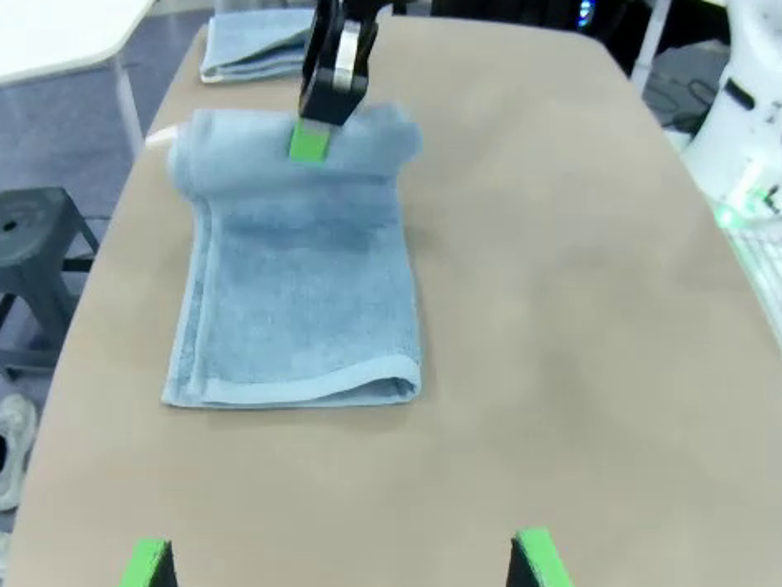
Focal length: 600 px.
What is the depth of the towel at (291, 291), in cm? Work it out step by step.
True size ≈ 19.5 cm
Edges: (291, 114), (291, 405)
Size in the image = 405 − 114 = 291 px
Depth = focal length × true size ÷ size in the image = 600 × 19.5 ÷ 291 = 40.2 cm
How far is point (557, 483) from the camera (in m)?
0.366
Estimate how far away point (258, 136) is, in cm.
37.1
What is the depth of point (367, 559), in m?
0.340
